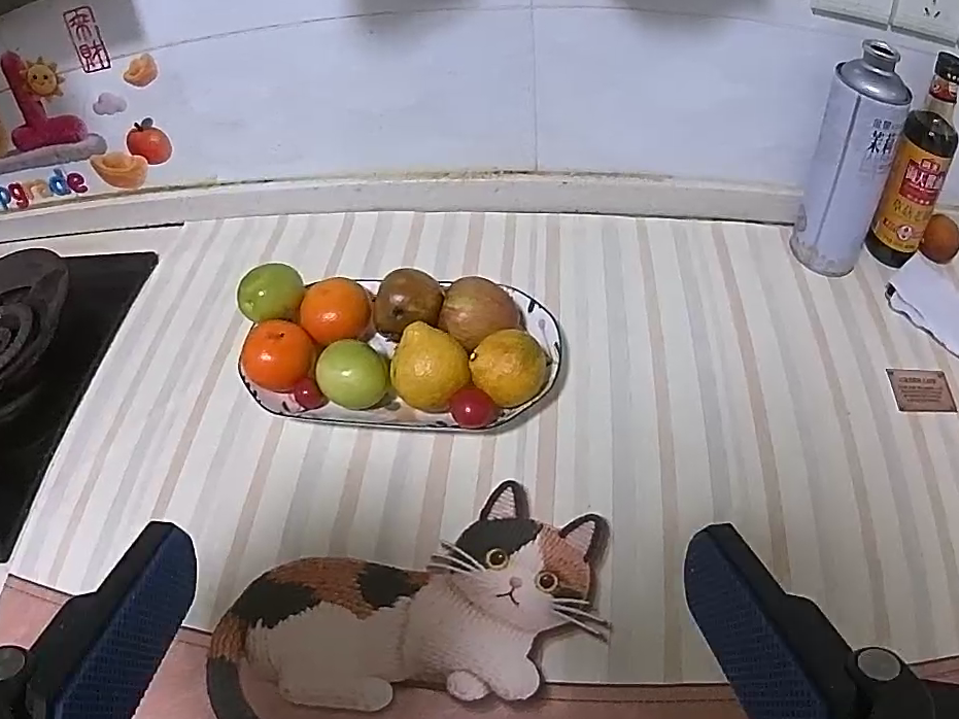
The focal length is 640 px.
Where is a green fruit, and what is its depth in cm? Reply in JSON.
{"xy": [267, 296], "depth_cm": 53.6}
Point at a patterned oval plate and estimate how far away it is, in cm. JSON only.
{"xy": [387, 416], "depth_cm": 51.1}
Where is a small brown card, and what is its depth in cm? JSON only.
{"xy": [919, 388], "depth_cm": 47.2}
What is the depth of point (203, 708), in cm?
37.4
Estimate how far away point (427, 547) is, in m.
0.445
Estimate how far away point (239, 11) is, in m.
0.538
